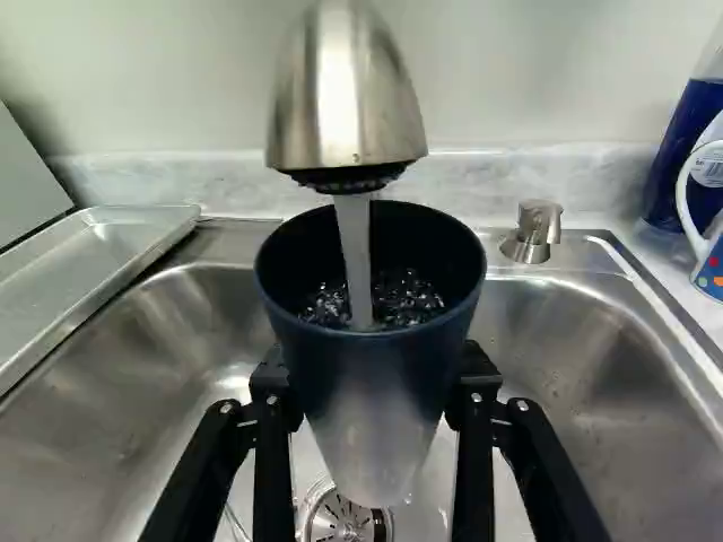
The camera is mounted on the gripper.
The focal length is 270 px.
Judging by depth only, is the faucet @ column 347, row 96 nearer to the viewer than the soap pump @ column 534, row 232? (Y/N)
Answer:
Y
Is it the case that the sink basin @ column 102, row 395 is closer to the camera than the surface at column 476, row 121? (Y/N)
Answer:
Y
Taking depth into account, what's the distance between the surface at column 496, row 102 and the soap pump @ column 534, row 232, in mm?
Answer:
169 mm
